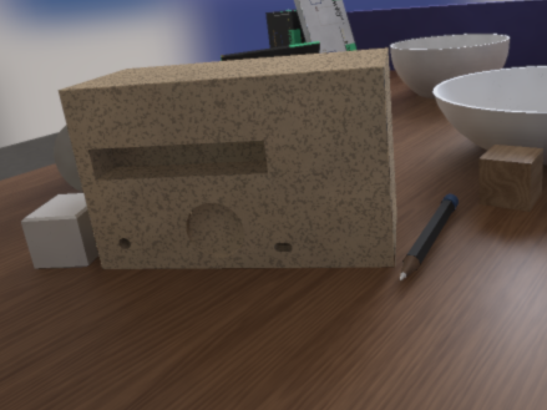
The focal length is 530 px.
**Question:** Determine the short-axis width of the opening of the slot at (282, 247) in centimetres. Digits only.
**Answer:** 0.5

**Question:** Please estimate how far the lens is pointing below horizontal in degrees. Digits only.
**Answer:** 22

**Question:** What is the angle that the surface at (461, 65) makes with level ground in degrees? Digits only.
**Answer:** 77

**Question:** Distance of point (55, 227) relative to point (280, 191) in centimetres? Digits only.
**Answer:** 13.9

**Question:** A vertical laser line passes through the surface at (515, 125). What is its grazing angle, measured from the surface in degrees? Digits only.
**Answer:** 24

